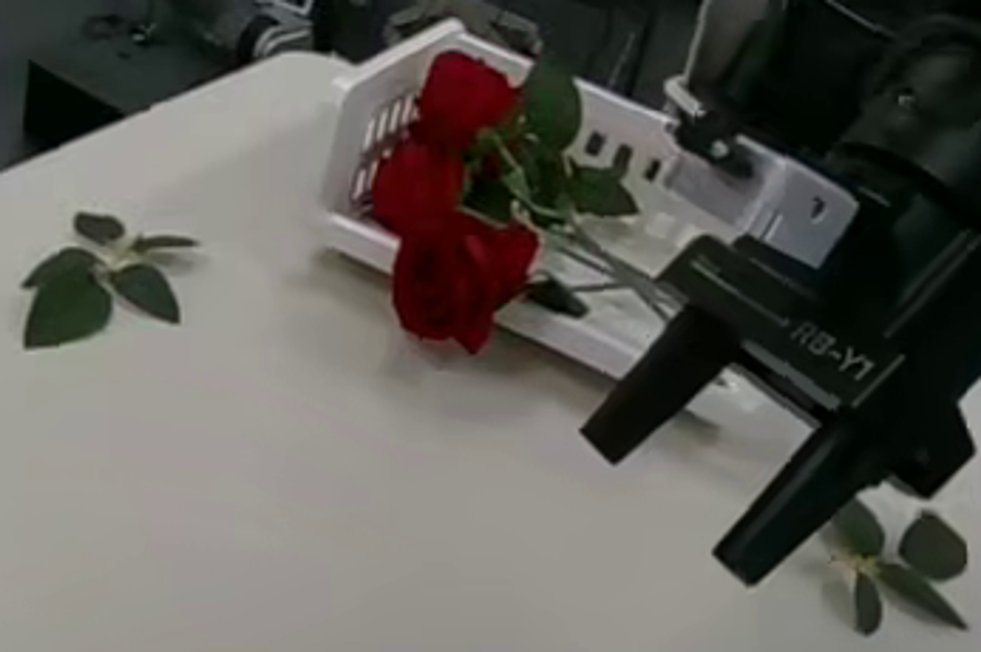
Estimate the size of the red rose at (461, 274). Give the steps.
True span: about 7.7 cm
Edge pixels: (446, 338), (475, 220)
Span in the image = sqrt((475 - 446)^2 + (338 - 220)^2) = 122 px
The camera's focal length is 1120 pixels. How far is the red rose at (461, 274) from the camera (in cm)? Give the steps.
Distance = focal length * true span / span in the image = 1120 * 7.7 / 122 = 70.7 cm
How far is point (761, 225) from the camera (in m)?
0.309
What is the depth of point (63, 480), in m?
0.546
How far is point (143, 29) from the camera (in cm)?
269.1
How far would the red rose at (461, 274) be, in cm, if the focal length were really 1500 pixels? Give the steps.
Distance = focal length * true span / span in the image = 1500 * 7.7 / 122 = 94.7 cm
